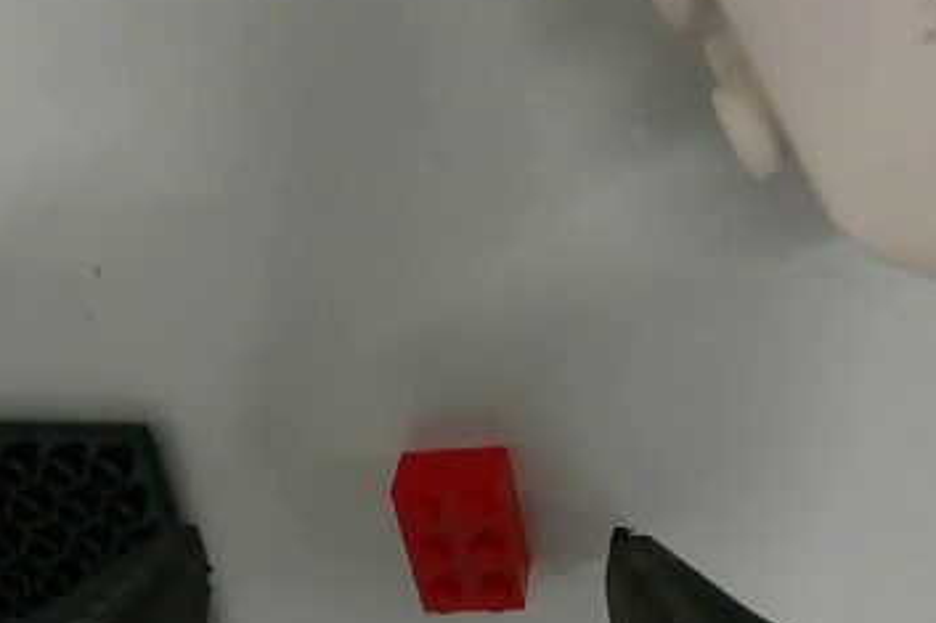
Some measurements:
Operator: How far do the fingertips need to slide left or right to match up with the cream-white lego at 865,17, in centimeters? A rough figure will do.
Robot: right: 4 centimeters
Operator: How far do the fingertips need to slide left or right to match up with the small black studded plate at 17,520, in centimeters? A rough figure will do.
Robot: left: 6 centimeters
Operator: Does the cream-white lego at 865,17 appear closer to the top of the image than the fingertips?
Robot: yes
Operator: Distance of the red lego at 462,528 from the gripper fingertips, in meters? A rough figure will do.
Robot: 0.01 meters
